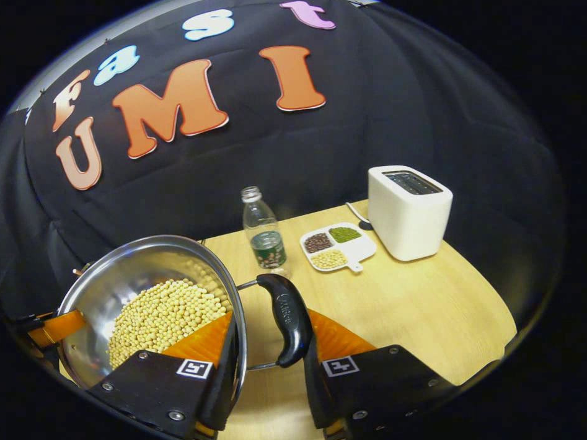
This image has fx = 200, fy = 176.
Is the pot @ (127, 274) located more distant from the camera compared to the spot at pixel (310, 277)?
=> No.
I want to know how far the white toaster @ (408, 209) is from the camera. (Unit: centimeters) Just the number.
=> 31.1
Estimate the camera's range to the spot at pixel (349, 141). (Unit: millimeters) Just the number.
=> 621
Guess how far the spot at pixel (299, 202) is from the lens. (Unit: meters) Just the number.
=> 0.707
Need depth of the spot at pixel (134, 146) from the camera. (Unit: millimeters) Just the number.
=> 431
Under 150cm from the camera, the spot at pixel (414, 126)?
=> Yes.
